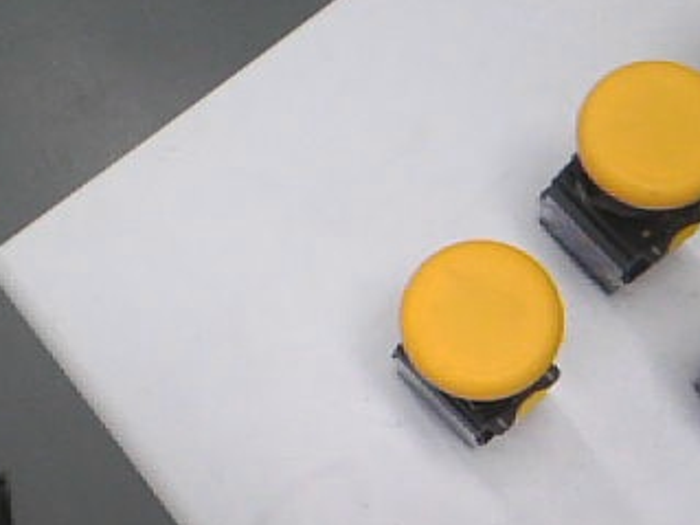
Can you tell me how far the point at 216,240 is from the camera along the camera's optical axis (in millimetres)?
335

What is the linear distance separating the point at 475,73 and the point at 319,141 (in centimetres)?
5.5

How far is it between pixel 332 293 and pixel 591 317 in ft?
0.257

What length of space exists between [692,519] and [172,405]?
0.504 feet

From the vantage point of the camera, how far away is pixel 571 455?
30.8cm

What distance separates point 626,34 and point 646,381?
11.4 cm

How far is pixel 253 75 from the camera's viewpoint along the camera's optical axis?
351mm

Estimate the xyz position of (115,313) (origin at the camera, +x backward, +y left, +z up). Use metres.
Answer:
(-0.330, 0.071, -0.015)

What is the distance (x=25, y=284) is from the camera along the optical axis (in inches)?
13.19

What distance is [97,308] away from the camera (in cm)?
33.0

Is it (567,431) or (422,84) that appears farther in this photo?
(422,84)

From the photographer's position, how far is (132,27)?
1.227 m

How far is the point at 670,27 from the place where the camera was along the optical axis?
348 mm

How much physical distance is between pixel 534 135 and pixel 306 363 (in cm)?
10.2

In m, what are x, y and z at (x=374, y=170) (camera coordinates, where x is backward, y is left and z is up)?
(-0.339, -0.008, 0.029)

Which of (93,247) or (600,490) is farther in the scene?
(93,247)

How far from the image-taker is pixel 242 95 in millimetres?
349

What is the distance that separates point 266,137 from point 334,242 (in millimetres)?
42

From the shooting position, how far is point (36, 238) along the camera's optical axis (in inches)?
13.33

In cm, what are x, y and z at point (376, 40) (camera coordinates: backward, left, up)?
(-35.2, -0.9, 7.2)

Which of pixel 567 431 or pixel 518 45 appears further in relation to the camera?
pixel 518 45
